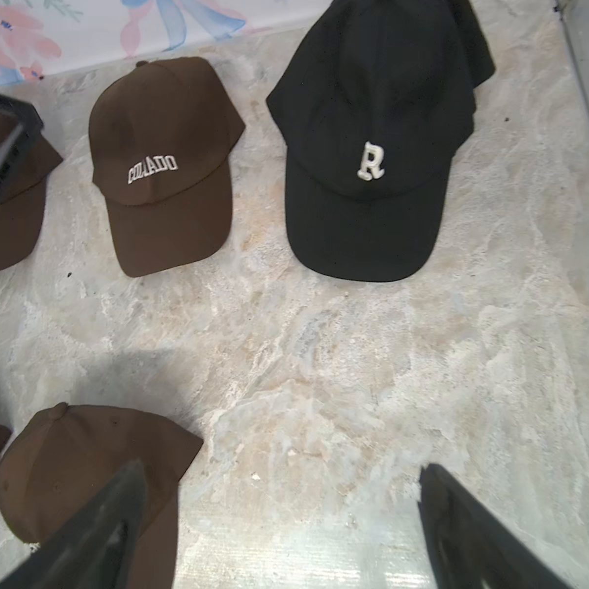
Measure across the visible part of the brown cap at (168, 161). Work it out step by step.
True span: about 18.0 cm
Edges: (93, 182), (234, 143)
Span in the image = sqrt((234 - 93)^2 + (182 - 143)^2) = 146 px
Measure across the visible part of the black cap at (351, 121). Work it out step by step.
True span: about 21.0 cm
Edges: (270, 93), (452, 156)
Span in the image = sqrt((452 - 270)^2 + (156 - 93)^2) = 193 px
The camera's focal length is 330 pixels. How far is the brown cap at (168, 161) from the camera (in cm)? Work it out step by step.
Distance = focal length * true span / span in the image = 330 * 18.0 / 146 = 40.7 cm
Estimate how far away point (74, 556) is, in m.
0.065
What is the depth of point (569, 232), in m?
0.340
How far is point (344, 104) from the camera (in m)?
0.330
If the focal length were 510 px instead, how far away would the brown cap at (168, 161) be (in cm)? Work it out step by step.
Distance = focal length * true span / span in the image = 510 * 18.0 / 146 = 62.9 cm
